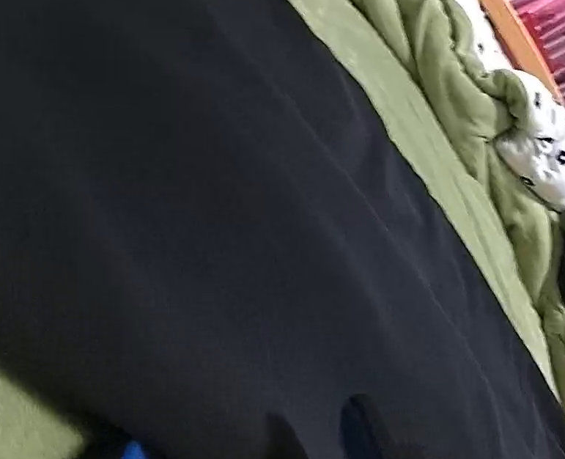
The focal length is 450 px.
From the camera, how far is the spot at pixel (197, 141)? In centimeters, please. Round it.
roughly 13 centimeters

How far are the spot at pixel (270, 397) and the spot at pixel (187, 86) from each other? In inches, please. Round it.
roughly 4 inches

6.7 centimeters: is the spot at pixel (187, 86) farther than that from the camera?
yes

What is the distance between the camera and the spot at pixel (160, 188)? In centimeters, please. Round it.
roughly 11 centimeters

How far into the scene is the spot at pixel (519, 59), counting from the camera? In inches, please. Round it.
roughly 34 inches

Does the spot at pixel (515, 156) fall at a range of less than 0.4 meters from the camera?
no

